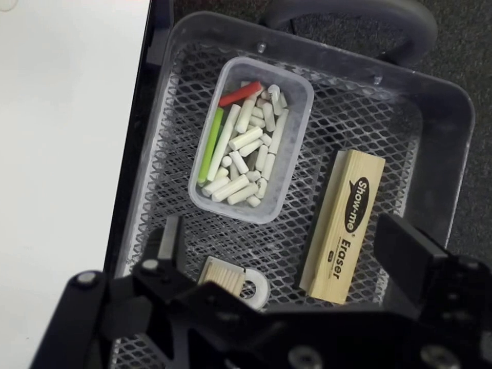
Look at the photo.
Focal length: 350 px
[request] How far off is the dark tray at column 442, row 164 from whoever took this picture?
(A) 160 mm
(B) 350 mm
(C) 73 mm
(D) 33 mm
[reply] B
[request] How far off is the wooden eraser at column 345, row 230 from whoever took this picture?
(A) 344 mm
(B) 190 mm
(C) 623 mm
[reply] A
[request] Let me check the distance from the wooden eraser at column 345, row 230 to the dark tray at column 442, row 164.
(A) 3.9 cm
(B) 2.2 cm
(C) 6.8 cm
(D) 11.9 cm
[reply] D
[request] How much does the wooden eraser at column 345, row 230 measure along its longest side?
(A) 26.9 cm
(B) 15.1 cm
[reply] B
